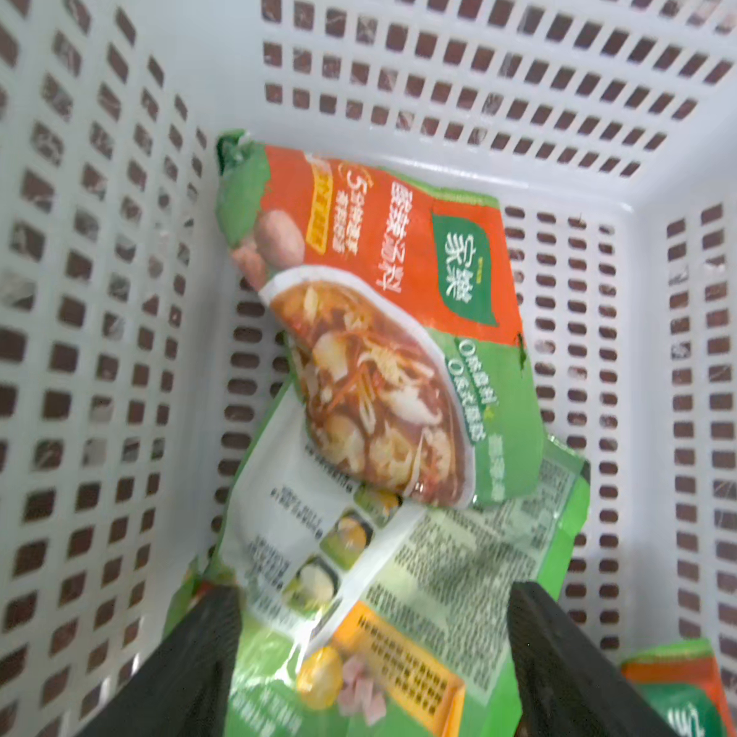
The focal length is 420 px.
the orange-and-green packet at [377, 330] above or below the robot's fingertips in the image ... Above.
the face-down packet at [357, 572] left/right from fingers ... Left by 0.5 centimetres.
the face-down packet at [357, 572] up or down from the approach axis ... Down.
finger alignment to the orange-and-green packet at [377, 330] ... Right by 0.2 centimetres / up by 3.2 centimetres.
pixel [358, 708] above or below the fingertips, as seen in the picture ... Below.
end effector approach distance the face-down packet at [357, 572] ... 3.4 centimetres.
